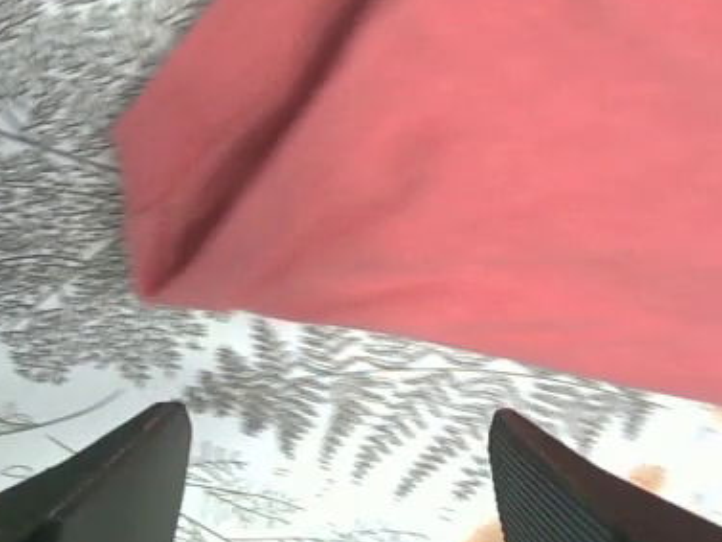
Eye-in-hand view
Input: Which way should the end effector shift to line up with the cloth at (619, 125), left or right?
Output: Right.
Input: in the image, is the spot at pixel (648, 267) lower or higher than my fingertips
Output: Higher.
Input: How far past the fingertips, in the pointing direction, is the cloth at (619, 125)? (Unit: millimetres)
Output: 85 millimeters.
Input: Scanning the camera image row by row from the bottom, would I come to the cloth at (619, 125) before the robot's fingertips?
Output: No.
